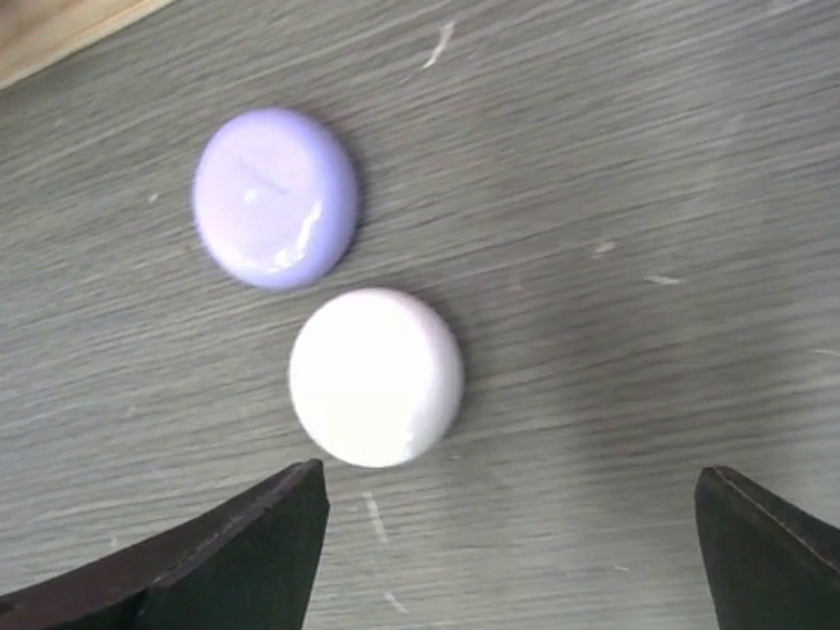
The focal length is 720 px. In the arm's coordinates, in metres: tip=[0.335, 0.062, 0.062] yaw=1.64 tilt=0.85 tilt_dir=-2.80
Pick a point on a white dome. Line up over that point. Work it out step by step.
White dome: pixel (377, 377)
Spot straight below the gripper: (566, 449)
Error right in the image: about -0.048 m
Error up in the image: about 0.019 m
Image right, in the arm's axes = (cos(yaw), sin(yaw)) = (cos(1.64), sin(1.64)) = (-0.069, 0.998)
Image up, in the arm's axes = (-sin(yaw), cos(yaw)) = (-0.998, -0.069)
Move = error right * image right + error up * image up = -0.048 * (-0.069, 0.998) + 0.019 * (-0.998, -0.069) = (-0.016, -0.049) m
New position = tip + move = (0.335, 0.062) + (-0.016, -0.049) = (0.319, 0.013) m
Distance to move = sqrt((-0.016)^2 + (-0.049)^2) = 0.052 m
Lined up before moving (within 0.02 m)? 0.052 >= 0.02, so no
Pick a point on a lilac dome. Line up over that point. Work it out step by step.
Lilac dome: pixel (274, 196)
Spot straight below the gripper: (566, 449)
Error right in the image: about -0.075 m
Error up in the image: about 0.068 m
Image right, in the arm's axes = (cos(yaw), sin(yaw)) = (cos(1.64), sin(1.64)) = (-0.069, 0.998)
Image up, in the arm's axes = (-sin(yaw), cos(yaw)) = (-0.998, -0.069)
Move = error right * image right + error up * image up = -0.075 * (-0.069, 0.998) + 0.068 * (-0.998, -0.069) = (-0.063, -0.080) m
New position = tip + move = (0.335, 0.062) + (-0.063, -0.080) = (0.272, -0.018) m
Distance to move = sqrt((-0.063)^2 + (-0.080)^2) = 0.102 m
Lined up before moving (within 0.02 m)? 0.102 >= 0.02, so no
